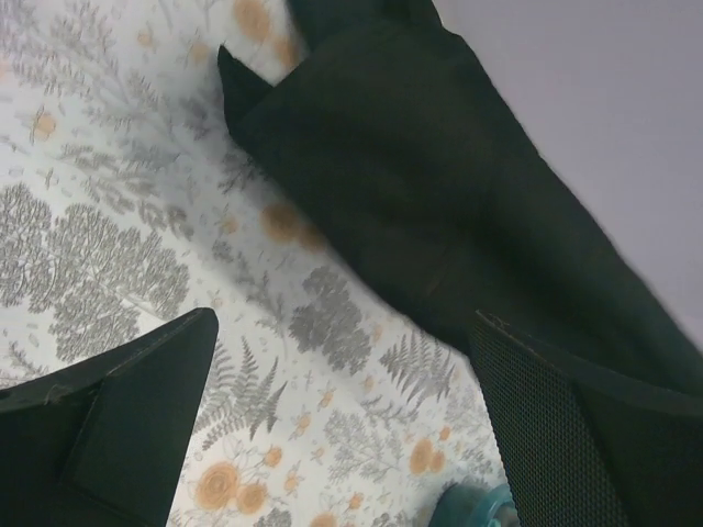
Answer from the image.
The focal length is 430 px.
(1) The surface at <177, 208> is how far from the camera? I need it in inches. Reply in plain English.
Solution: The camera sees the surface at <177, 208> at a depth of 13.3 in.
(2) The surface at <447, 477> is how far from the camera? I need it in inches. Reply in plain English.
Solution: The camera sees the surface at <447, 477> at a depth of 23.8 in.
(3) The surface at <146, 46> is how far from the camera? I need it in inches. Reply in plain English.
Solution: The camera sees the surface at <146, 46> at a depth of 12.6 in.
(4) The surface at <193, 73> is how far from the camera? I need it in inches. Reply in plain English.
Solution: The camera sees the surface at <193, 73> at a depth of 13.5 in.
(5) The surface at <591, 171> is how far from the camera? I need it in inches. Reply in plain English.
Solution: The camera sees the surface at <591, 171> at a depth of 26.4 in.
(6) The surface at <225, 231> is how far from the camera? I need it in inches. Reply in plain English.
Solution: The camera sees the surface at <225, 231> at a depth of 14.4 in.
